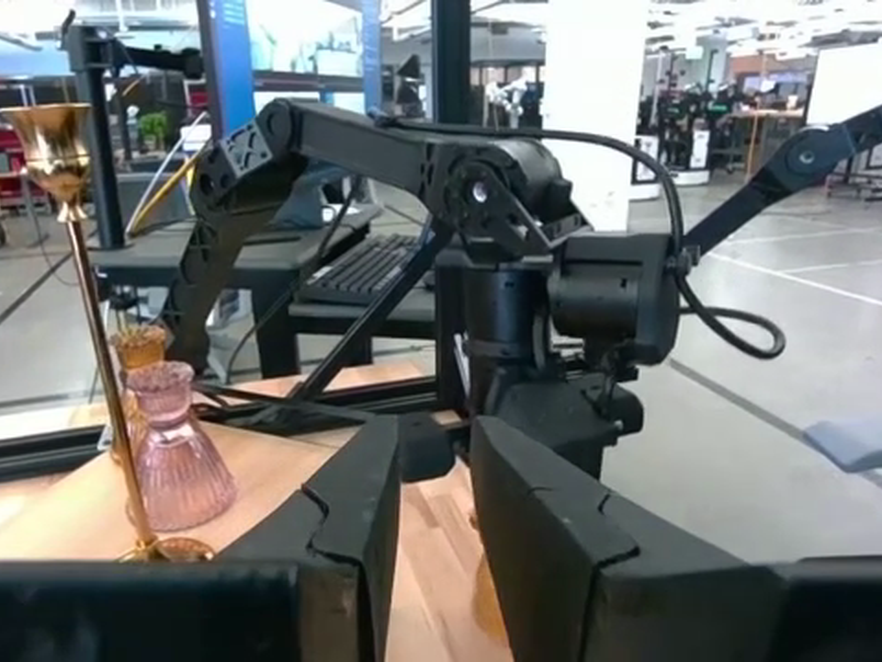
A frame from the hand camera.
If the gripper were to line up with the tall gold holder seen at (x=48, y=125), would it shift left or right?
left
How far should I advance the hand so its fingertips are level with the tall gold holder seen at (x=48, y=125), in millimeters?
approx. 146 mm
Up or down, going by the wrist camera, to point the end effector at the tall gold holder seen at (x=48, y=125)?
up
